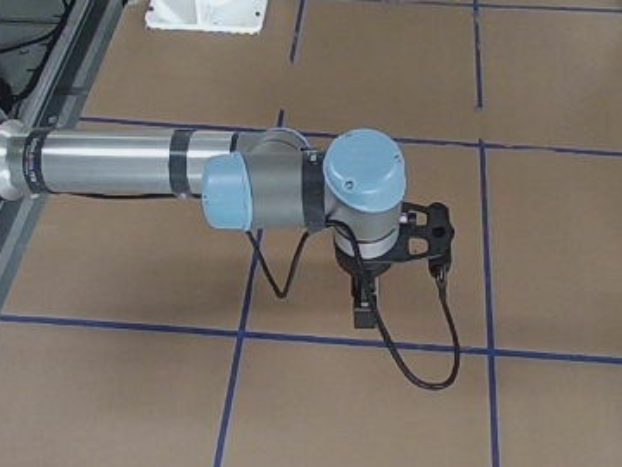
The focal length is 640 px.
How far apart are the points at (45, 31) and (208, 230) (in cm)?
172.6
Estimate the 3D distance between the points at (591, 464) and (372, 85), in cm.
78.0
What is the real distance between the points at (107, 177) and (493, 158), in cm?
73.6
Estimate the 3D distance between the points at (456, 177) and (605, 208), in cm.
27.3
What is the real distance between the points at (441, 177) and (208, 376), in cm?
53.3
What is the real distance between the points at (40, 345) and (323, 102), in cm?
66.1
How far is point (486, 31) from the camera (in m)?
1.419
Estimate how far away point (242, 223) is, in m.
0.613
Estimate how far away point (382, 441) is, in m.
0.933
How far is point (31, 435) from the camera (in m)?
0.939
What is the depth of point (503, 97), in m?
1.312
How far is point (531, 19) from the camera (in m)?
1.444
